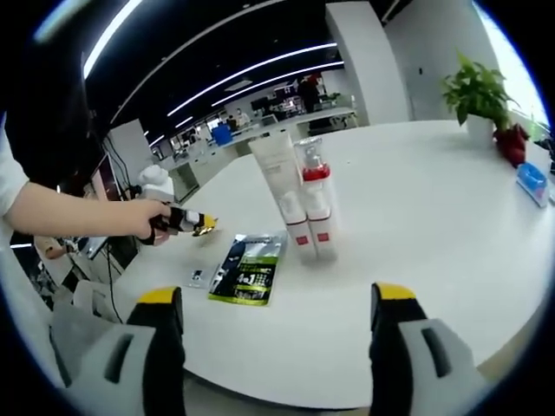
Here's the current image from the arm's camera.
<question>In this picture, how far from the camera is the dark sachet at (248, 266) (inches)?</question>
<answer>11.8 in</answer>
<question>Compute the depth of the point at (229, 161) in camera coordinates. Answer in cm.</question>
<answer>279.5 cm</answer>
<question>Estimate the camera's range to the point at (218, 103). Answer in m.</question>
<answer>4.891 m</answer>
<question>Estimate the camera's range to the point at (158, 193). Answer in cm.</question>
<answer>27.9 cm</answer>
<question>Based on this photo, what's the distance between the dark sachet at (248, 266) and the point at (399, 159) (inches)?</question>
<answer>20.5 in</answer>
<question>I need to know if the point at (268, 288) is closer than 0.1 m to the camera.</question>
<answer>no</answer>
